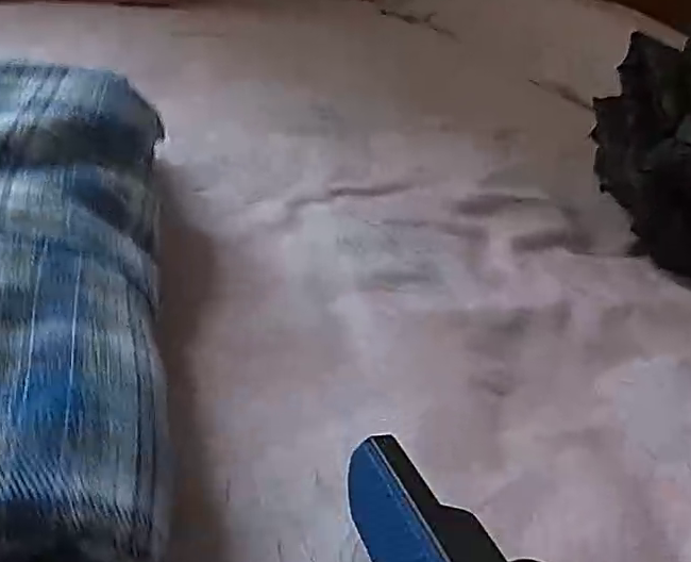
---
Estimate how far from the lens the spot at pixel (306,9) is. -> 830 millimeters
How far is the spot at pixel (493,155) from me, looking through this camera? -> 467 millimeters
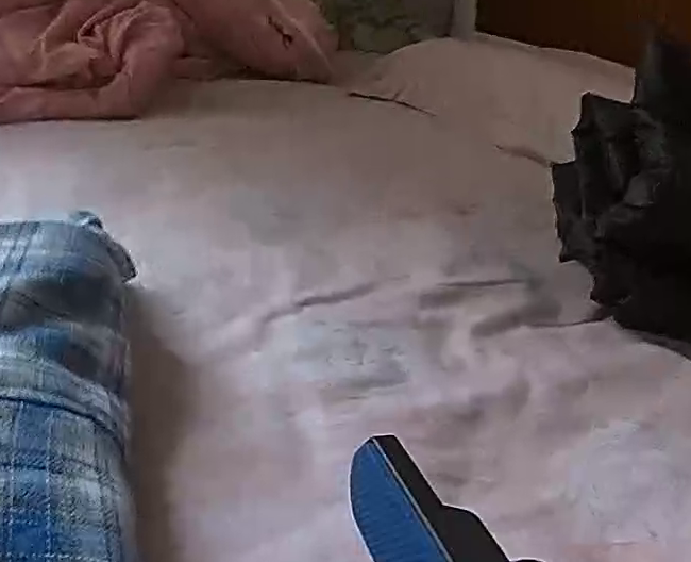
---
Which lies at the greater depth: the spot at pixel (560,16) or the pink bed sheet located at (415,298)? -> The spot at pixel (560,16)
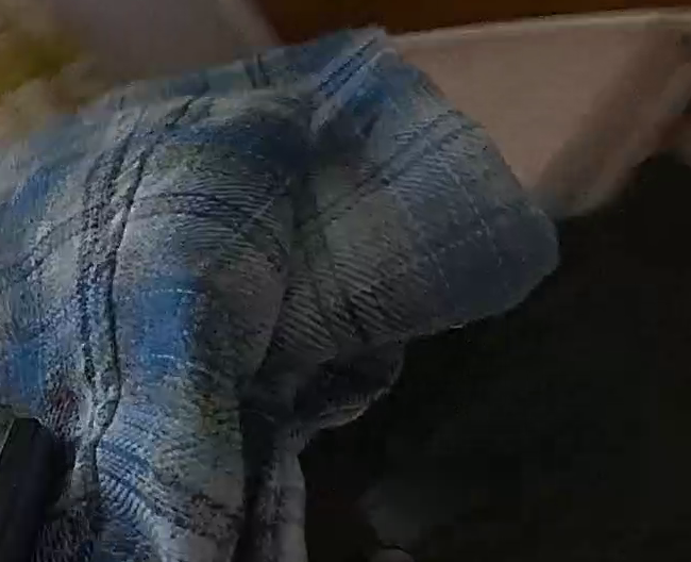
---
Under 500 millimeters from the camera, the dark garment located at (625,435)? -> Yep
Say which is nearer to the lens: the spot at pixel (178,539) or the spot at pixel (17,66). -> The spot at pixel (178,539)
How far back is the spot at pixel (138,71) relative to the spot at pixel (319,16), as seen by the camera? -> 220 millimeters
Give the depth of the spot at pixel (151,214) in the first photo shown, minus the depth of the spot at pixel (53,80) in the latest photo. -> -902 millimeters
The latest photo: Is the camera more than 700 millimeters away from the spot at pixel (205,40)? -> Yep
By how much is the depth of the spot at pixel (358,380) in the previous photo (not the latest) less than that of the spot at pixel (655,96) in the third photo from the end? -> 71 millimeters
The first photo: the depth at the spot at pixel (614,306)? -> 305 millimeters
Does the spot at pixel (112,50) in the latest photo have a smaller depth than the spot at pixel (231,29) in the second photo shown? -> Nope
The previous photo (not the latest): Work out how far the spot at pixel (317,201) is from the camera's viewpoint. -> 540 millimeters
